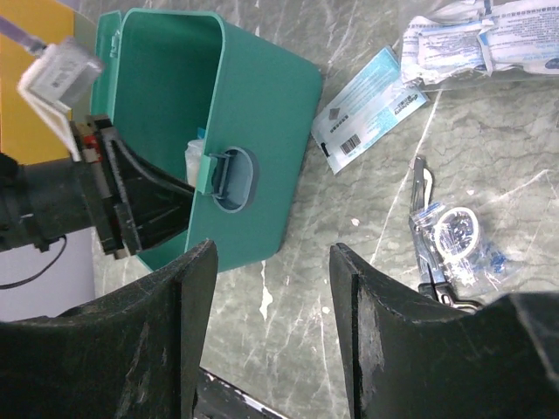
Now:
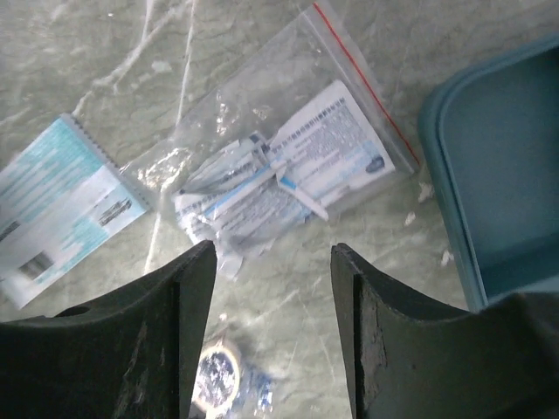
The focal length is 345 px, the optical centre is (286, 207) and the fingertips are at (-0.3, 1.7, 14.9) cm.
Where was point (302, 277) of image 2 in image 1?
[553, 157]
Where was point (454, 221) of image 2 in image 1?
out of view
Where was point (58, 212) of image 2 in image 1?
[372, 106]
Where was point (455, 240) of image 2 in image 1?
out of view
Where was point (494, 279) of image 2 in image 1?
out of view
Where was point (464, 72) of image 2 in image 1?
out of view
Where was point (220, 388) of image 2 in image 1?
[459, 239]
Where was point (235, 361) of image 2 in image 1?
[476, 223]
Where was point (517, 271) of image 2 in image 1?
out of view
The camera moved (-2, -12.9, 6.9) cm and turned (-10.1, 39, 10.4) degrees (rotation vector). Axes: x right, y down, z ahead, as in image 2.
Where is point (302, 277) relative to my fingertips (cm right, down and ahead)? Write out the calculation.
Same point in image 1: (553, 157)
Lens distortion: small
Corrected for the turn = (553, 157) rotated by (10.1, -39, -10.4) degrees = (268, 88)
Disparity in y = 88 − 277 = -189 px
Pixels from centre = 88 − 207 = -119 px
Depth = (focal length × move down − pixels from centre × move ahead) / disparity = (345 × (-12.9) − (-119) × 6.9) / (-189) = (-4450.5 − (-821.1)) / (-189) = -3629.4 / (-189) = 19.2 cm
Right of the camera = (x − centre x) × depth / focal length = (302 − 286) × 19.2 / 345 = 0.9 cm
Down from the camera = (y − centre y) × depth / focal length = (277 − 207) × 19.2 / 345 = 3.9 cm
Offset = (right, down, depth) − fingertips = (0.9, 3.9, 19.2) − (-0.3, 1.7, 14.9) = (1.2, 2.2, 4.3) cm
If I closed now, would that point be between the fingertips? no
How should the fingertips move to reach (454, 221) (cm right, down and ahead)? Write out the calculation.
Same point in image 1: out of view, so can't triangulate
Estimated depth ≈ 15.1 cm
Right of the camera = (x − centre x) × depth / focal length = (454 − 286) × 15.1 / 345 = 7.4 cm
Down from the camera = (y − centre y) × depth / focal length = (221 − 207) × 15.1 / 345 = 0.6 cm
Offset = (right, down, depth) − fingertips = (7.4, 0.6, 15.1) − (-0.3, 1.7, 14.9) = (7.7, -1.1, 0.2) cm
If I closed now, would that point be between the fingertips? no
